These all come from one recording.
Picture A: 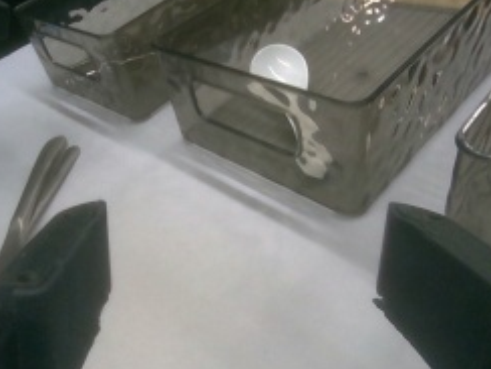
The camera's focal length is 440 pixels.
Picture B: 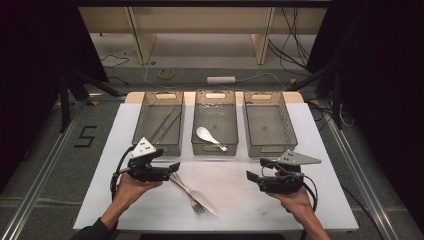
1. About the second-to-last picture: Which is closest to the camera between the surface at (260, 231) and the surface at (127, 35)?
The surface at (260, 231)
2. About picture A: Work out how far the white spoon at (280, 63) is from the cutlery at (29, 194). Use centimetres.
About 20.9 centimetres
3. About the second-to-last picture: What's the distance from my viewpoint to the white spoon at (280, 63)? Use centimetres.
About 33.8 centimetres
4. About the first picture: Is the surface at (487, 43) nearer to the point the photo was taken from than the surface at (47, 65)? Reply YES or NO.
YES
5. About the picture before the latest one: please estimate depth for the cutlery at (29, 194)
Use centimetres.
About 29.8 centimetres
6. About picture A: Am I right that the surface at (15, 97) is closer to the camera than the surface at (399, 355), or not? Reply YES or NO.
NO
